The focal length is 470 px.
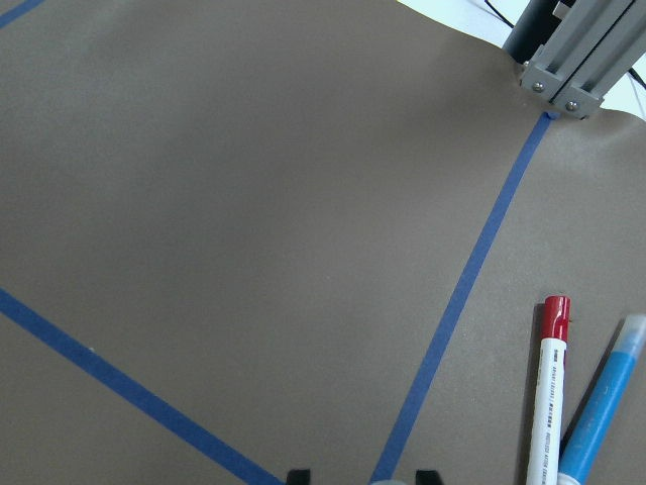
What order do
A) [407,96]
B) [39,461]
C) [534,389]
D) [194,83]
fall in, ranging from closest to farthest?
[39,461] → [534,389] → [194,83] → [407,96]

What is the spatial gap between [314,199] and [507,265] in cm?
14.3

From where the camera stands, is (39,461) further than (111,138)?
No

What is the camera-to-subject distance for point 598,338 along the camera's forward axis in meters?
0.31

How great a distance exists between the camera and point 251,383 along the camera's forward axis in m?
0.27

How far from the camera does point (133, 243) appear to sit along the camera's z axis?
292mm

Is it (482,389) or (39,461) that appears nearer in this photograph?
(39,461)

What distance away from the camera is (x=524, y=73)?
402 millimetres

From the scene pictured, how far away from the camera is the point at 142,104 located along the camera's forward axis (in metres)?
0.34

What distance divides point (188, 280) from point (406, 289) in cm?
13.9

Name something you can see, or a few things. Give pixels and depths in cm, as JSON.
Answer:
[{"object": "aluminium post", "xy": [566, 61], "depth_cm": 37.4}]

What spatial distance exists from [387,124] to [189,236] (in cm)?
17.8

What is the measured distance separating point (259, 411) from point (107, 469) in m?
0.08

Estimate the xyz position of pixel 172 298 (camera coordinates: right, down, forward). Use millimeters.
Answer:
(-91, 35, 280)

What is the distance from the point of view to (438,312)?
0.30 meters

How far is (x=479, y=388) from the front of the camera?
285 millimetres

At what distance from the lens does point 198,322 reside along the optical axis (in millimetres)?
276

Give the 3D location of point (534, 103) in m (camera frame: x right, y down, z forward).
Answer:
(0.184, -0.119, 0.404)
